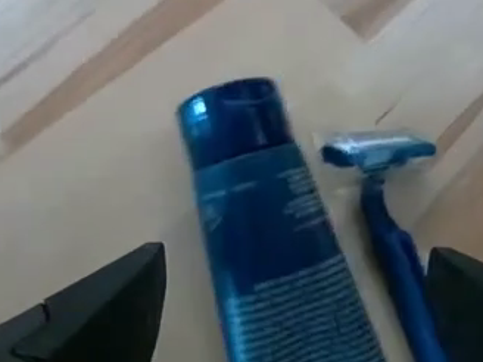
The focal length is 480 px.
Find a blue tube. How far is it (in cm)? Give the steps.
Position in the image: (280, 292)
Edges: (217, 300), (340, 251)
Size in pixels = sqrt((340 - 217)^2 + (300 - 251)^2) = 132 px
Actual size ≈ 3.3 cm
Depth = focal length * actual size / size in pixels = 480 * 3.3 / 132 = 12.0 cm
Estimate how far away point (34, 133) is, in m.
0.132
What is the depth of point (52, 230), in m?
0.125
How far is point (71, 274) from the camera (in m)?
0.123
